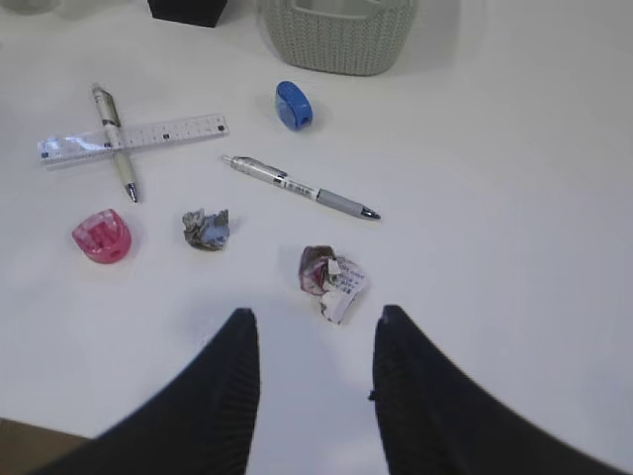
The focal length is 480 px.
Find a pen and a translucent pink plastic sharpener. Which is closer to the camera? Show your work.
Pen: at (247, 165), depth ≈ 42.3 cm
Translucent pink plastic sharpener: at (102, 237), depth ≈ 38.0 cm
Depths: 38.0 < 42.3
Closer to the camera: translucent pink plastic sharpener
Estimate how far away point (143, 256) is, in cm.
38.9
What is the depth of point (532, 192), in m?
0.42
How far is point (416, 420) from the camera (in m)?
0.08
